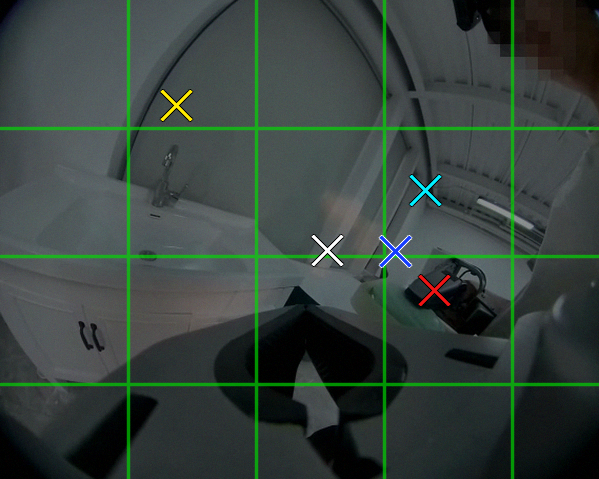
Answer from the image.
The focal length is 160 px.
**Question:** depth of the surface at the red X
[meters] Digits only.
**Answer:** 0.12

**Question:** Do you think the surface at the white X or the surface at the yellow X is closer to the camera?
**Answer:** surface at the yellow X

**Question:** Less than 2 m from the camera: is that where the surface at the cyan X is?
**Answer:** No.

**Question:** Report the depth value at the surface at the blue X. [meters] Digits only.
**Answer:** 2.92

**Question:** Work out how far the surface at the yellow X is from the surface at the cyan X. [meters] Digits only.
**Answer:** 3.99

